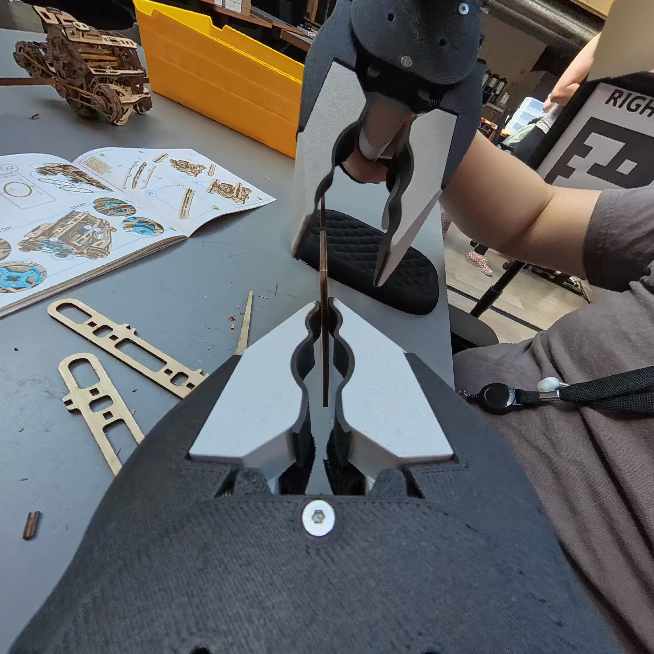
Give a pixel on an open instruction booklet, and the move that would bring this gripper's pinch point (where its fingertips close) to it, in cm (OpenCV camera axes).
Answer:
(106, 212), offset (-18.3, -8.1, 7.5)

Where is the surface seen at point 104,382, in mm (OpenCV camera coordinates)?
(-123, 31, 152)

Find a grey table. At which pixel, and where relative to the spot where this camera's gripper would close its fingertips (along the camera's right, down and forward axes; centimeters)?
[170,290], offset (-12.0, -1.4, 5.8)

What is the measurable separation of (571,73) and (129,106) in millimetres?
2132

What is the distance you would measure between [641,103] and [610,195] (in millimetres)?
371

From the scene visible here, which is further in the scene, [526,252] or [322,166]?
[526,252]

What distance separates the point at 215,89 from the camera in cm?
43.3

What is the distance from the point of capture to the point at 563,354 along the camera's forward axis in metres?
0.272

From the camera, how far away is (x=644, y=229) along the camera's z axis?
268 millimetres

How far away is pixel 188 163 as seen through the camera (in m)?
0.336

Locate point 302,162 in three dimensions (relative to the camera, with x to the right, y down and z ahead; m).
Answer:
(-0.013, -0.089, 0.149)

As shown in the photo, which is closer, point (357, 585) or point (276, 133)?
point (357, 585)

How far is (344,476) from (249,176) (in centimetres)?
38.5

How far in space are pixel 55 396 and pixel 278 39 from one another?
4999 mm

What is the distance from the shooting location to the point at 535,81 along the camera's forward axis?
4.851 metres

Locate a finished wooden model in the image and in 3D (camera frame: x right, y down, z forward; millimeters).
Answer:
[81,63], at (-256, -274, 286)

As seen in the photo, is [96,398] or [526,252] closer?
[96,398]

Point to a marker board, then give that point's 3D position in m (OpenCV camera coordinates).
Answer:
[601, 141], at (0.509, -0.343, 0.508)

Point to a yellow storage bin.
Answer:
(219, 74)

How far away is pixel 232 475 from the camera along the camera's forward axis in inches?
2.42

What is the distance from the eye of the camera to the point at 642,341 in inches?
9.01

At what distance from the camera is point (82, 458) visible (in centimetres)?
13.1
